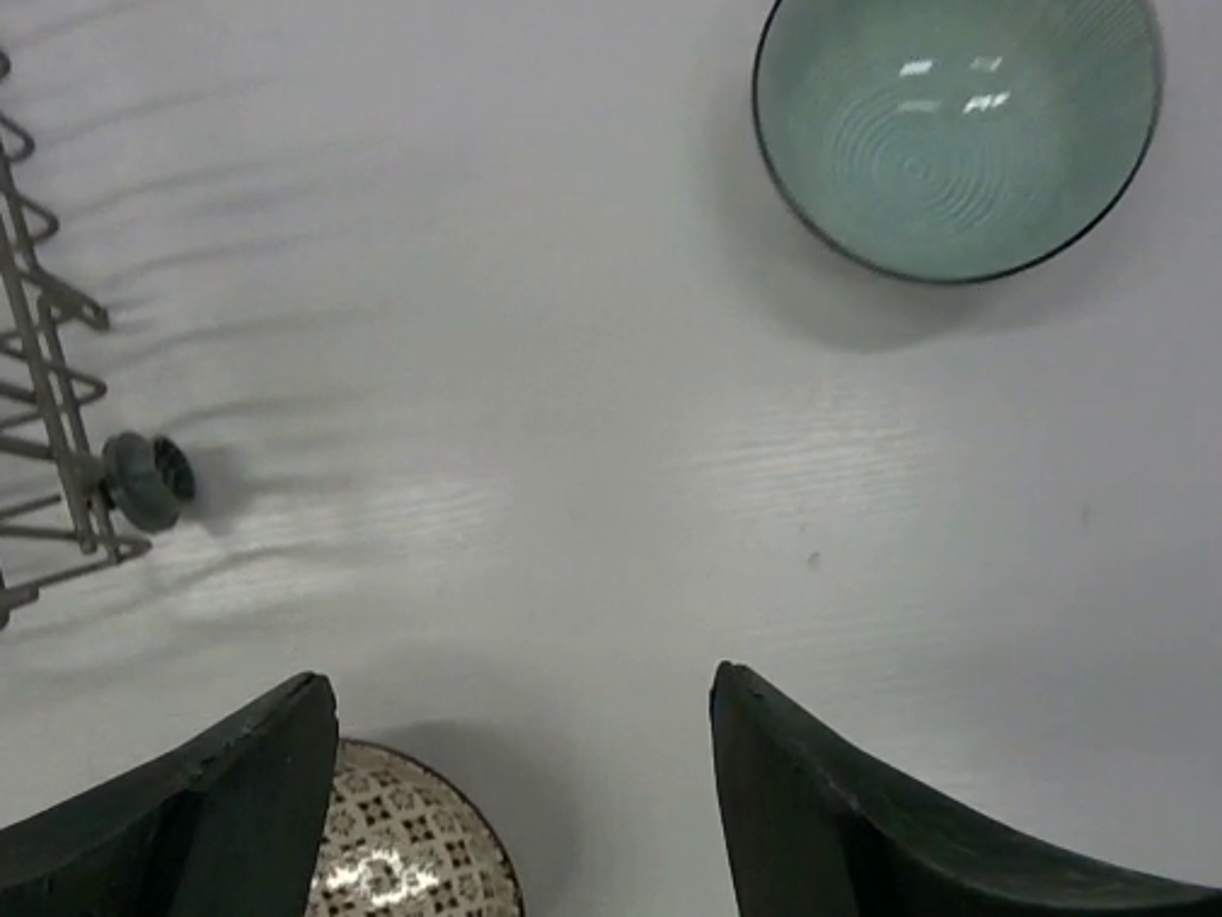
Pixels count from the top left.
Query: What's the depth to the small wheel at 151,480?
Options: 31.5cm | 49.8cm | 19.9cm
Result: 31.5cm
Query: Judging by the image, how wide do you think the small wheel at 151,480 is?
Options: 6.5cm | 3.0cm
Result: 3.0cm
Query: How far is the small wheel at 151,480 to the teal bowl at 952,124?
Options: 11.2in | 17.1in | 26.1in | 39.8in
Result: 11.2in
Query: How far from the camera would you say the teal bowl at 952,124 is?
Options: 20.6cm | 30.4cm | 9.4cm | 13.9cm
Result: 30.4cm
